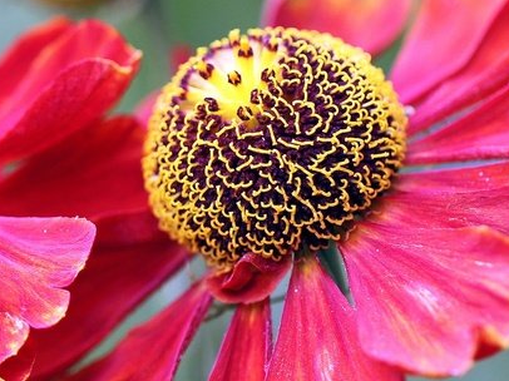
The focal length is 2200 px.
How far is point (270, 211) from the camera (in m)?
0.138
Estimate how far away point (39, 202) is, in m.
0.148
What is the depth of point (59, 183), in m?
0.148
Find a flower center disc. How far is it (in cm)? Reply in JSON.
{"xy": [271, 146], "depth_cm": 14.1}
